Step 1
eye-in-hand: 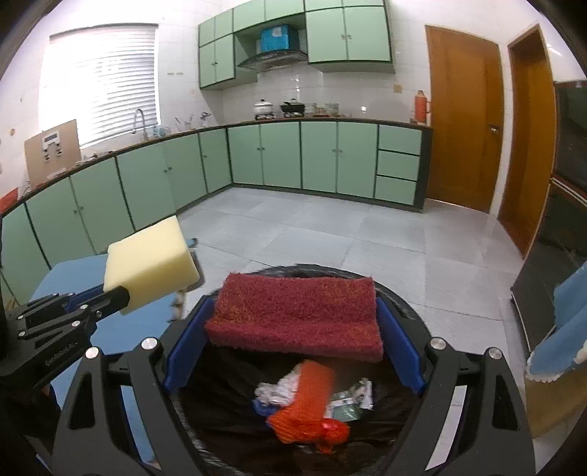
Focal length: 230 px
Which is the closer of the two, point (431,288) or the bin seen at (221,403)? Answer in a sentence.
From the camera's viewpoint, the closer of point (431,288) and the bin seen at (221,403) is the bin seen at (221,403).
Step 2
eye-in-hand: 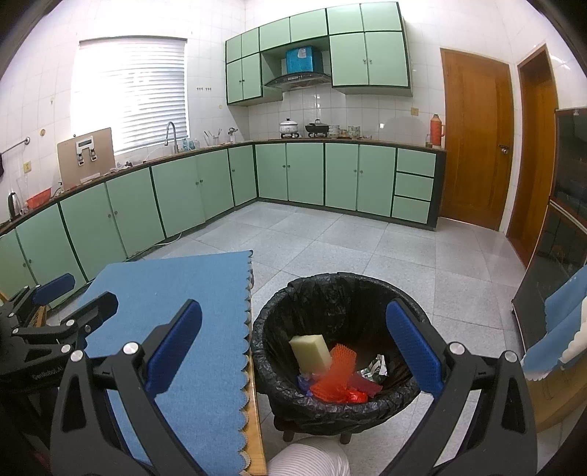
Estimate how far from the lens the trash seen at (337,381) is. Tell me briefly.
The depth of the trash seen at (337,381) is 0.43 meters.
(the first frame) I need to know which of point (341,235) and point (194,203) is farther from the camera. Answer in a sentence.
Of the pair point (341,235) and point (194,203), the one farther out is point (194,203).
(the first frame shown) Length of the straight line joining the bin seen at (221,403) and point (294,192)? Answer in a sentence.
The real-world distance between the bin seen at (221,403) and point (294,192) is approximately 2.14 meters.
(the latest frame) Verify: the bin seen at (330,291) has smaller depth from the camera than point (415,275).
yep
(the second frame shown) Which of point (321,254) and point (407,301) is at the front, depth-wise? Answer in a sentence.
Between point (321,254) and point (407,301), the one closer to the camera is point (407,301).
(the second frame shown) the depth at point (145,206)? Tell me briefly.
In camera coordinates, point (145,206) has a depth of 1.57 meters.
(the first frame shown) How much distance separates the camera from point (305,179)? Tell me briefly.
The camera is separated from point (305,179) by 2.14 meters.
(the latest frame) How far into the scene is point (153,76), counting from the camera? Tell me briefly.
Point (153,76) appears at a camera distance of 1.55 meters.
